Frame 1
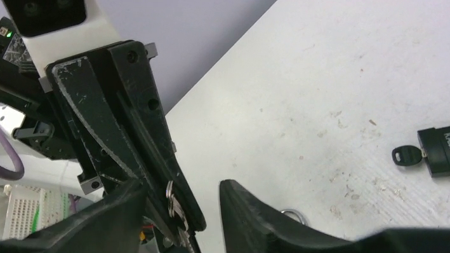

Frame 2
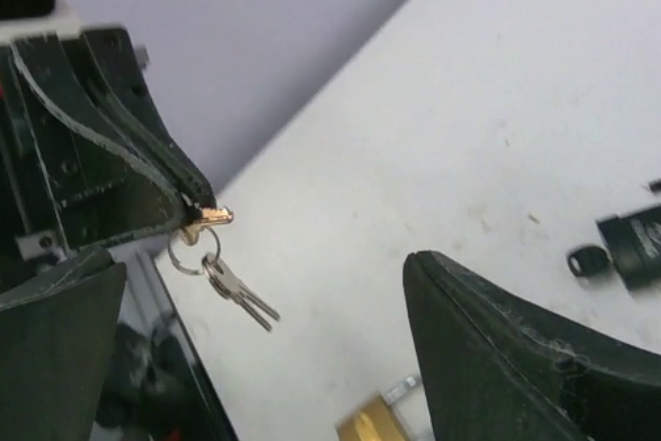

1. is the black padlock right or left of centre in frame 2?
right
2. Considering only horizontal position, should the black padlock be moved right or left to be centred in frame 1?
left
